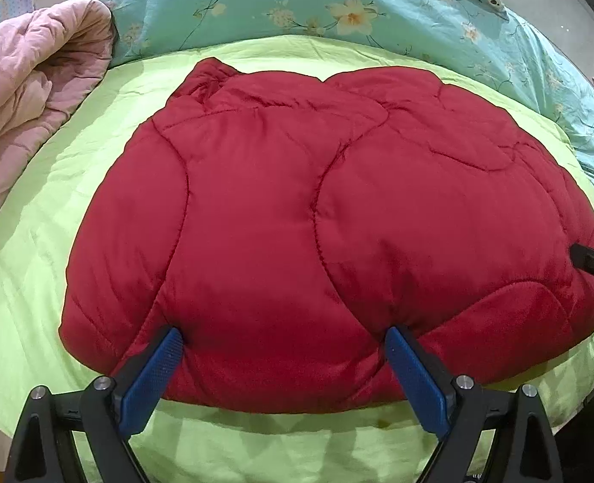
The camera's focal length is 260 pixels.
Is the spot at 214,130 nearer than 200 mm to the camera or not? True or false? True.
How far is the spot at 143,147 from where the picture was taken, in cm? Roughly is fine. 13 cm.
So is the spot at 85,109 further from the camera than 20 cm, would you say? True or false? True.
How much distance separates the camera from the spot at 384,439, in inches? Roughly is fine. 5 in or so.
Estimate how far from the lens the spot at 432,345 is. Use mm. About 103 mm.
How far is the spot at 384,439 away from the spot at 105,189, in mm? roughly 225 mm
